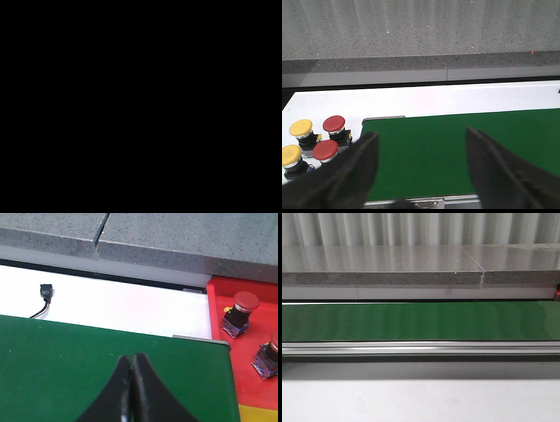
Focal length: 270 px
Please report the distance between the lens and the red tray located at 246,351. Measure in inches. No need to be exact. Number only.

18

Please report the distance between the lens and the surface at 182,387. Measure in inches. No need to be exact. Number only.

13

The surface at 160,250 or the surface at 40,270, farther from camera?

surface at 40,270

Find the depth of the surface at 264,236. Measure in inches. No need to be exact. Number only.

21

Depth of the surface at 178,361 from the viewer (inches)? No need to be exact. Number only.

14

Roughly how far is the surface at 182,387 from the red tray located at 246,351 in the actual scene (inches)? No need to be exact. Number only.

7

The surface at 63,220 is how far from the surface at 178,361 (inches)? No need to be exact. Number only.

13

